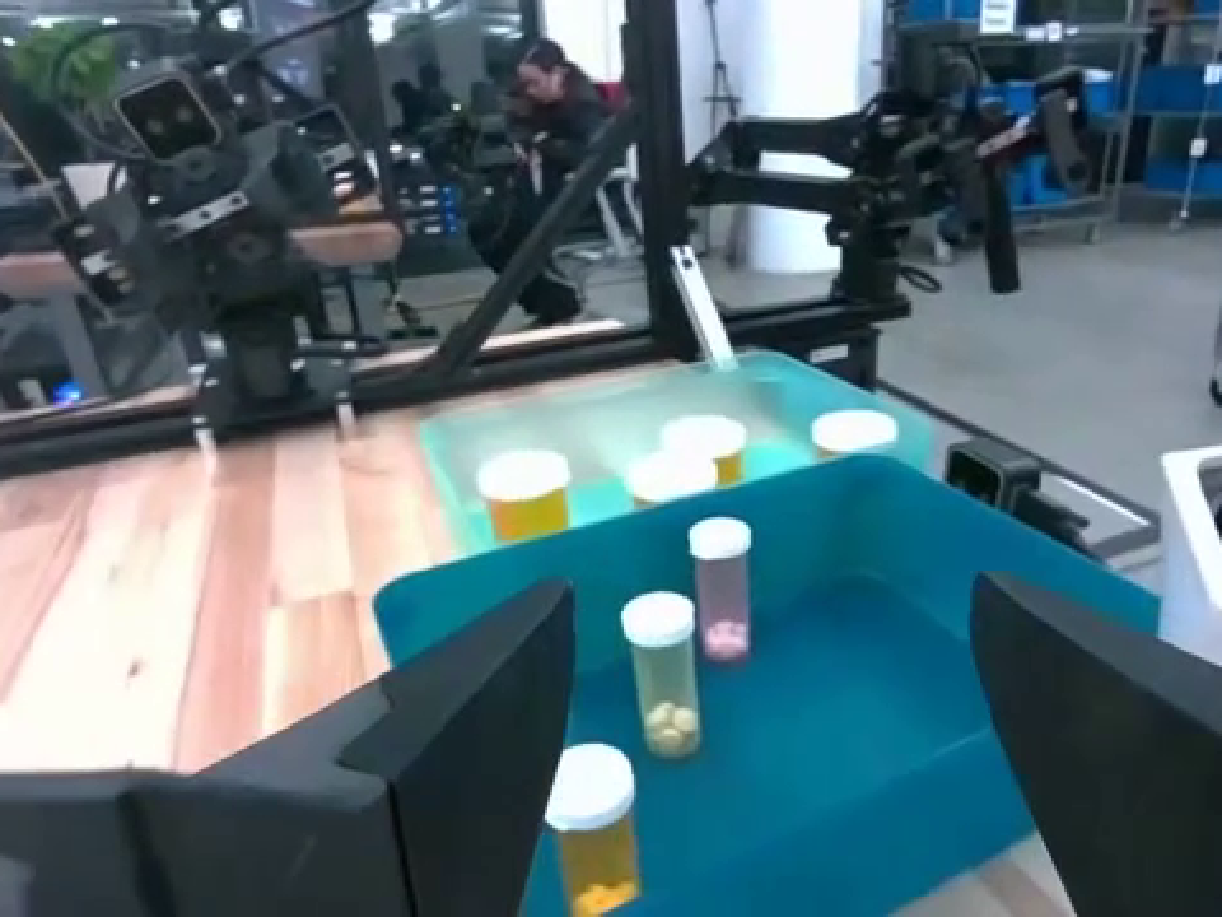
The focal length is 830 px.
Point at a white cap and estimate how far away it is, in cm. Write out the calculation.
Position in the image: (591, 793)
Edges: (590, 745), (590, 829)
Span in the image = 829 − 745 = 84 px
Actual span ≈ 2.3 cm
Distance = focal length × actual span / span in the image = 830 × 2.3 / 84 = 22.7 cm
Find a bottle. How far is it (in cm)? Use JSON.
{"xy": [660, 615], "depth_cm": 30.0}
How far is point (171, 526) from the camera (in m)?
0.531
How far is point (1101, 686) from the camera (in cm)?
7.7
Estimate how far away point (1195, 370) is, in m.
2.482
